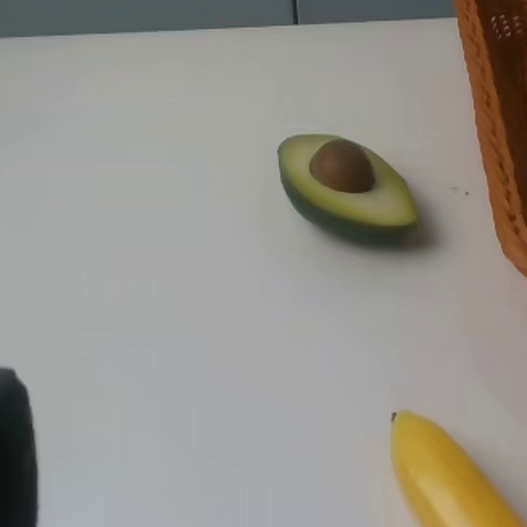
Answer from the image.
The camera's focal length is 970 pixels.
- distance from fingertips to the halved avocado @ (379,215): 42.4 cm.
- planar TCP move to the banana: 5.3 cm right / 21.9 cm down.
- forward gap from the jaw tips along the gripper's pointing direction to the banana: 22.0 cm.
